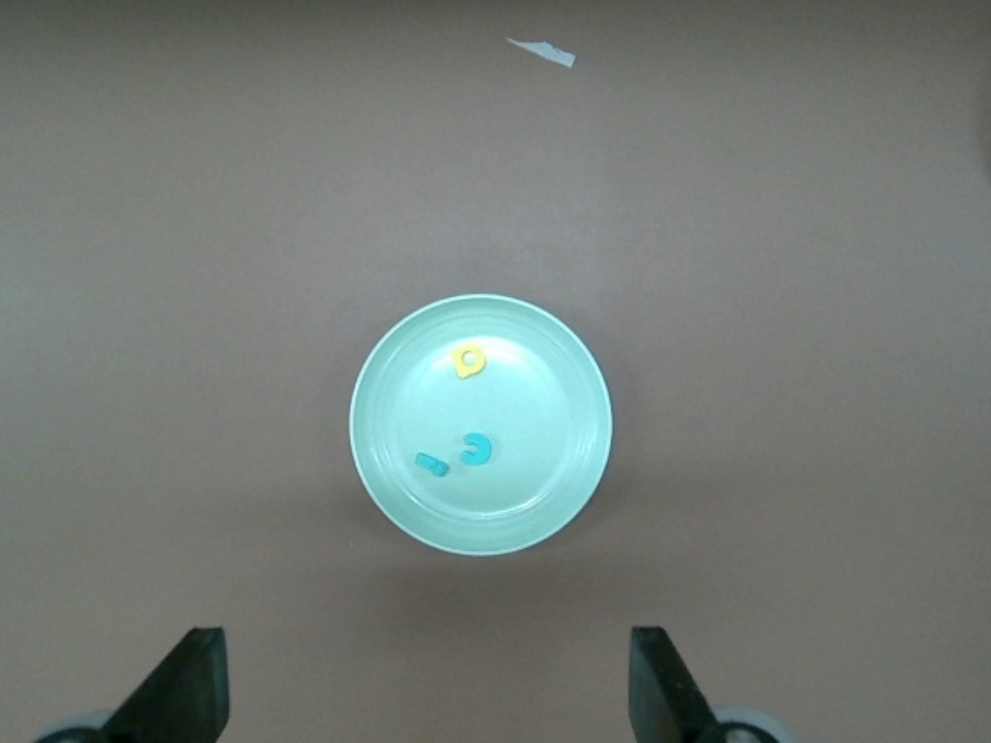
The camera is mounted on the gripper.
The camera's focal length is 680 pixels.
Straight-line range from the fingertips to the green plate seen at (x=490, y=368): 14.8 inches.
